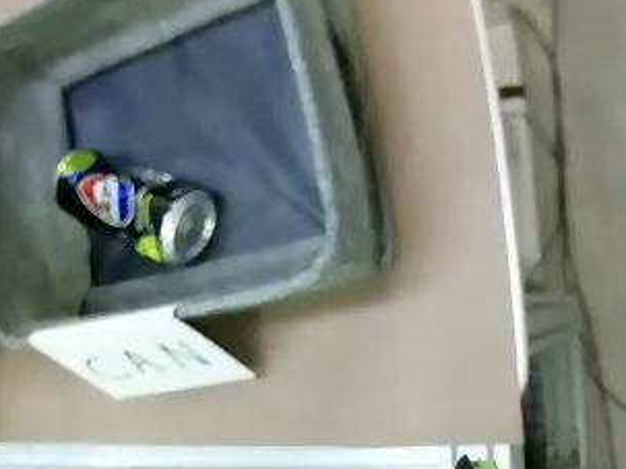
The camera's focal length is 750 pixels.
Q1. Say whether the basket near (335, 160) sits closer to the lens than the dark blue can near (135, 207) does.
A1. yep

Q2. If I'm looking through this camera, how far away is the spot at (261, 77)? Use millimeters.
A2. Close to 510 mm.

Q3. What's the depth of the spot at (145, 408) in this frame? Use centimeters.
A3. Close to 54.6 cm.

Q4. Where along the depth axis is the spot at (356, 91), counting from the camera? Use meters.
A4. Roughly 0.469 m from the viewpoint.

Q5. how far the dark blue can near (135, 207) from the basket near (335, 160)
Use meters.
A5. Estimated: 0.165 m.

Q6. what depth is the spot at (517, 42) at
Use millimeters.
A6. The spot at (517, 42) sits about 1287 mm away.

